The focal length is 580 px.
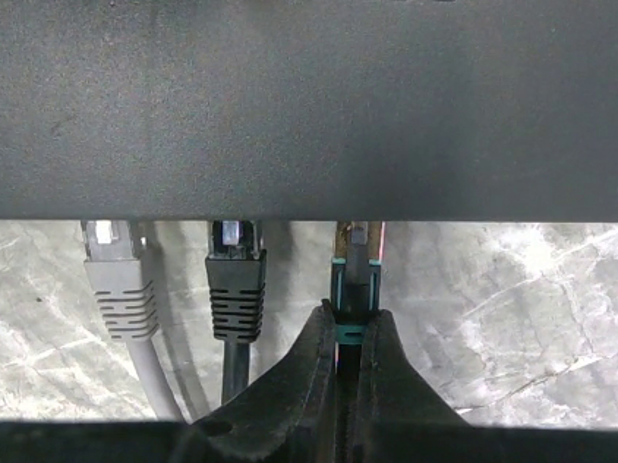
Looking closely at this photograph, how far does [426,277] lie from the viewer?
0.153 meters

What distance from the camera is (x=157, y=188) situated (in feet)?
0.399

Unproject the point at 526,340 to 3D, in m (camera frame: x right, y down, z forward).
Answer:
(0.062, 0.031, 0.157)

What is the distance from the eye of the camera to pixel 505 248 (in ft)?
0.490

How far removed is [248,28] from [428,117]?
0.126 feet

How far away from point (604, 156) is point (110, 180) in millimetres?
102

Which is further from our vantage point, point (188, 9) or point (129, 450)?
point (188, 9)

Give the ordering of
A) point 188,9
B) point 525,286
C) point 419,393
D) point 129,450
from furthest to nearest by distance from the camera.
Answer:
1. point 525,286
2. point 188,9
3. point 419,393
4. point 129,450

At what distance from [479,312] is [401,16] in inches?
3.31

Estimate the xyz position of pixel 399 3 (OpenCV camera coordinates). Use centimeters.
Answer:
(1.7, -4.3, 10.8)

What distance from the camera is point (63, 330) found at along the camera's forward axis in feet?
0.538

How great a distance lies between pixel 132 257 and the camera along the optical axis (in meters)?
0.139

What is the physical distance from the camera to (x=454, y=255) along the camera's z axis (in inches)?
5.94

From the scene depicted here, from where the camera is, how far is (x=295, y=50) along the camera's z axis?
0.366 feet

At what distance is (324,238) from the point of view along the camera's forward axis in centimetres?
15.1

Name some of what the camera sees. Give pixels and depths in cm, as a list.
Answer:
- grey plug (113, 279): 14.0 cm
- switch (276, 78): 11.3 cm
- black plug (236, 287): 13.8 cm

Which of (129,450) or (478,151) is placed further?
(478,151)

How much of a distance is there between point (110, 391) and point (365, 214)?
97 millimetres
